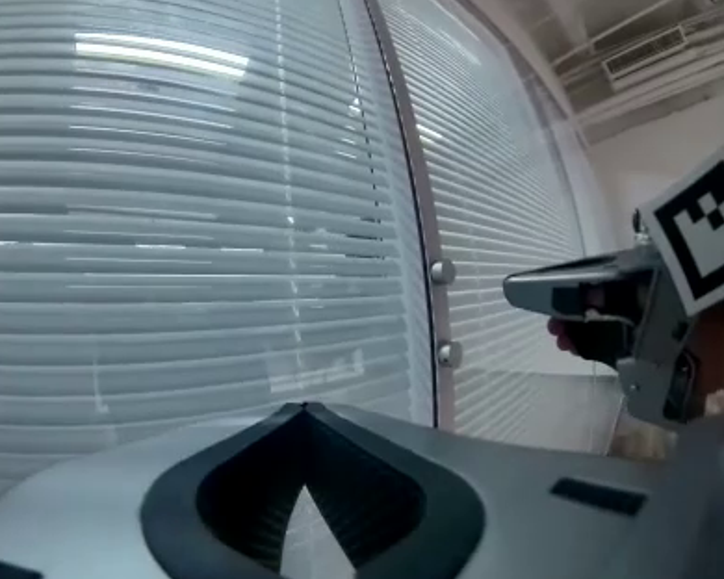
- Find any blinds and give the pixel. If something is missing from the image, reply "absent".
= <77, 212>
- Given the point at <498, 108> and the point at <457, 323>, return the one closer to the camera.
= point at <457, 323>
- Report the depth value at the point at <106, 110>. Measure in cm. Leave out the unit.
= 14.4
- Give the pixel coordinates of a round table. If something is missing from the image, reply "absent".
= absent
